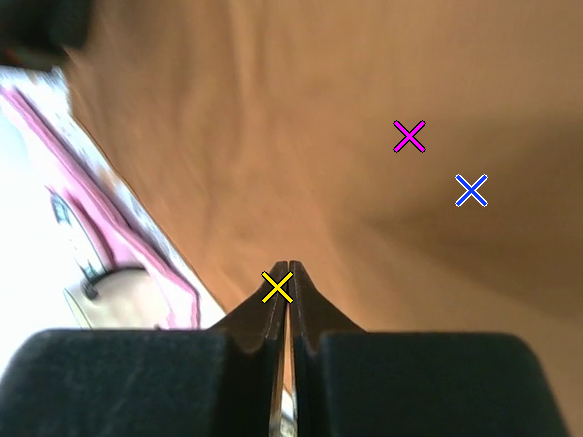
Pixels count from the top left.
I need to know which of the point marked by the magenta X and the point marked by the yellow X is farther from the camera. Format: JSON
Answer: {"result": "point marked by the magenta X"}
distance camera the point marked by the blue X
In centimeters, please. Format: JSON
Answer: {"result_cm": 12.6}
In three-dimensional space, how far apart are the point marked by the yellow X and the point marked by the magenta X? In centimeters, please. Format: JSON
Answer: {"result_cm": 7.6}
